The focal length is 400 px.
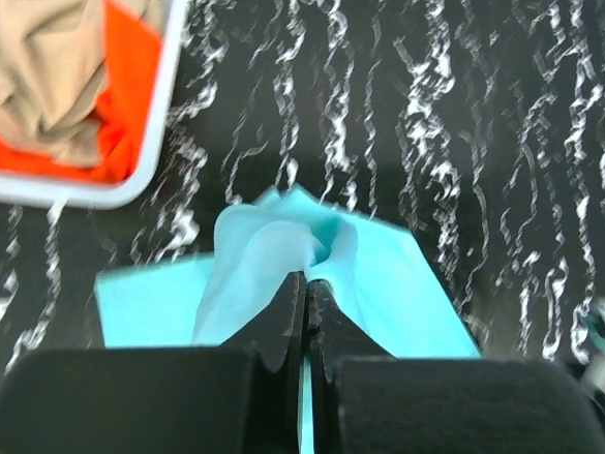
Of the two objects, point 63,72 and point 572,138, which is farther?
point 572,138

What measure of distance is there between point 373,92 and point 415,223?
6.42 inches

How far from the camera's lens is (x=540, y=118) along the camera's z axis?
506mm

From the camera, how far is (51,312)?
0.393 meters

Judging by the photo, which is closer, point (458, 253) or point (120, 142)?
point (120, 142)

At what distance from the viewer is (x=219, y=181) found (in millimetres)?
436

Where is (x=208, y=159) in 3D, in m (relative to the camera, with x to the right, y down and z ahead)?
(-0.101, -0.072, 0.437)

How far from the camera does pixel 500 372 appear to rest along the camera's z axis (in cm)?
3.3

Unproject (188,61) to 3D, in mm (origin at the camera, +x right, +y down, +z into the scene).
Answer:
(-126, -183, 452)

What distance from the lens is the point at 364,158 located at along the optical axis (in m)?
0.463

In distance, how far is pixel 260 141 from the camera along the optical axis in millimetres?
449

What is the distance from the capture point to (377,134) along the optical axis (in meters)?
0.470

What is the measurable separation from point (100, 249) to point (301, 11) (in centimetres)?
35.1

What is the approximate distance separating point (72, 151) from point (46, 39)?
9.2cm

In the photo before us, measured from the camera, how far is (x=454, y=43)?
1.656 feet

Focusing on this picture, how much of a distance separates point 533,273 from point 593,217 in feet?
0.380

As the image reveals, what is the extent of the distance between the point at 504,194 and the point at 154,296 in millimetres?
414

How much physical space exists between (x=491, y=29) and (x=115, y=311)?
1.838ft

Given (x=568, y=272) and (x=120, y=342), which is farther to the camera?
(x=568, y=272)

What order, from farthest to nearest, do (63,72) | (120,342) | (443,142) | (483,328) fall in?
(443,142)
(483,328)
(120,342)
(63,72)

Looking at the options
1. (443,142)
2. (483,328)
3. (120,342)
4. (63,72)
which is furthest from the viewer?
(443,142)

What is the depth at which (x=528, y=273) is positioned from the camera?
470 millimetres

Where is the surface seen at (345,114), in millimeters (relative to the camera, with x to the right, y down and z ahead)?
(51, -131, 468)
